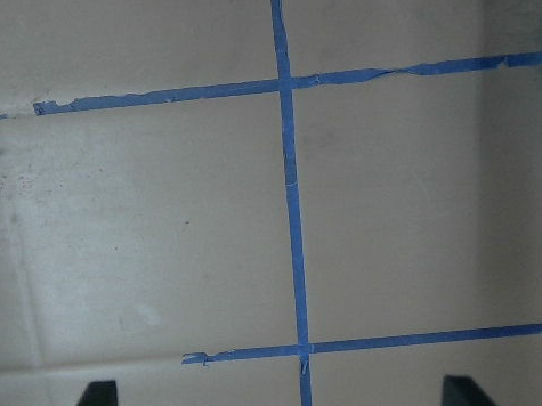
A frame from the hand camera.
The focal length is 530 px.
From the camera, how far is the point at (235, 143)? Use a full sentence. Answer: Looking through the camera, the point at (235, 143) is about 43.9 cm away.
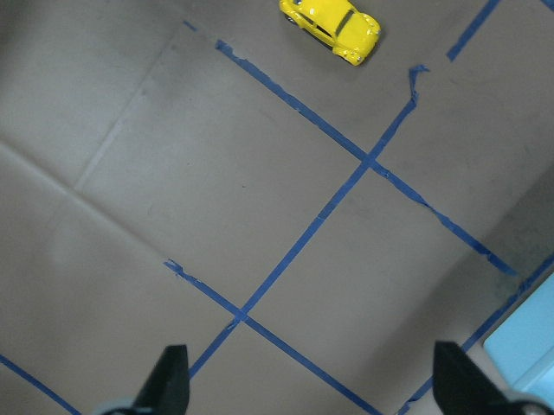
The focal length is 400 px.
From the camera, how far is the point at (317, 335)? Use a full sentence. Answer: Looking through the camera, the point at (317, 335) is about 48.7 cm away.
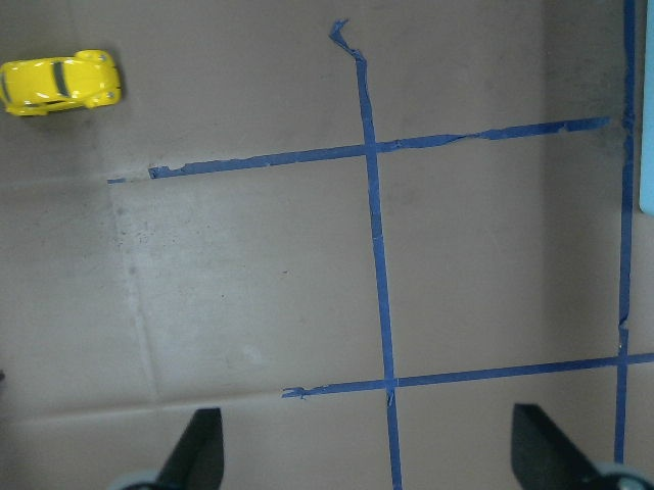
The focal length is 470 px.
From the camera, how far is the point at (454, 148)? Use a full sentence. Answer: Looking through the camera, the point at (454, 148) is about 43.4 cm away.
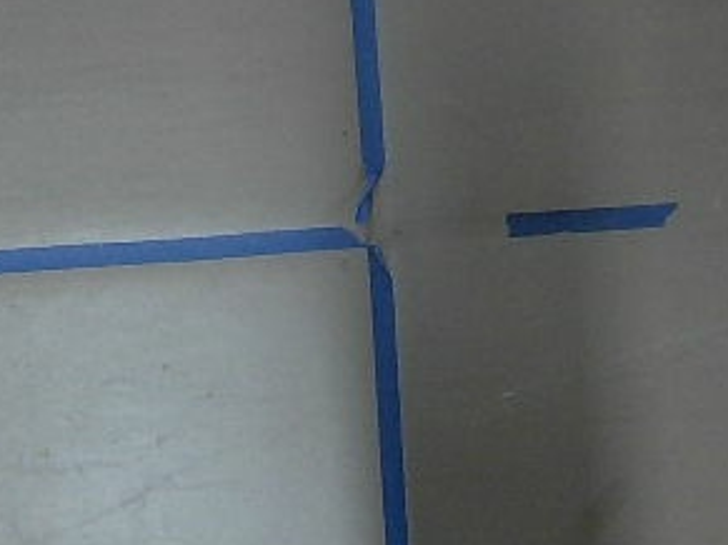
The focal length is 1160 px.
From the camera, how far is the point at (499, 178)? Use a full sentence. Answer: Looking through the camera, the point at (499, 178) is about 49.7 cm away.
